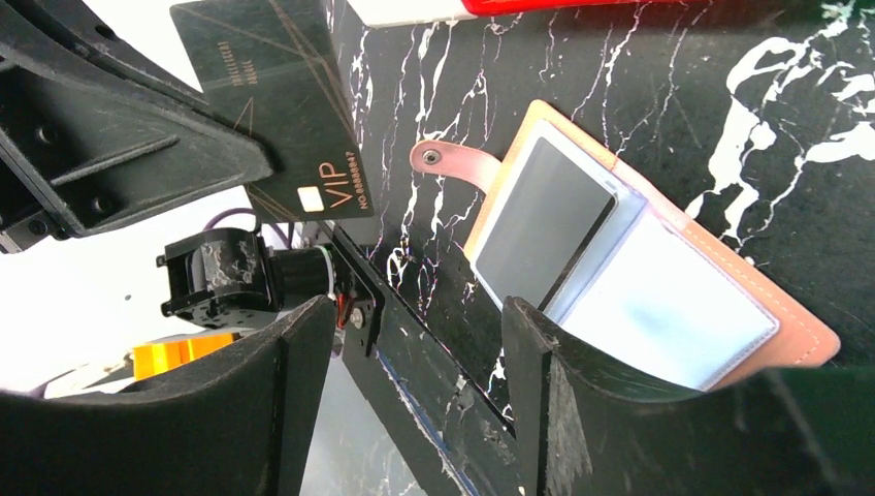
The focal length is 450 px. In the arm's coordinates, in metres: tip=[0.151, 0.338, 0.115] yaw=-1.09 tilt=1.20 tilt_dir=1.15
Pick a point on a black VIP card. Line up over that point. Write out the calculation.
Black VIP card: pixel (256, 41)
Where the gripper would land: (591, 285)
Gap right in the picture ≈ -0.032 m
Gap up in the picture ≈ 0.088 m
Picture right, in the arm's axes = (cos(yaw), sin(yaw)) = (cos(-1.09), sin(-1.09)) = (0.462, -0.887)
Picture up, in the arm's axes = (-sin(yaw), cos(yaw)) = (0.887, 0.462)
Move = gap right · picture right + gap up · picture up = -0.032 · (0.462, -0.887) + 0.088 · (0.887, 0.462) = (0.063, 0.069) m
Goal = tip + move = (0.151, 0.338) + (0.063, 0.069) = (0.214, 0.407) m
Length of the move = √(0.063² + 0.069²) = 0.093 m
Lined up before moving (within 0.02 m)? 0.093 ≥ 0.02, so no
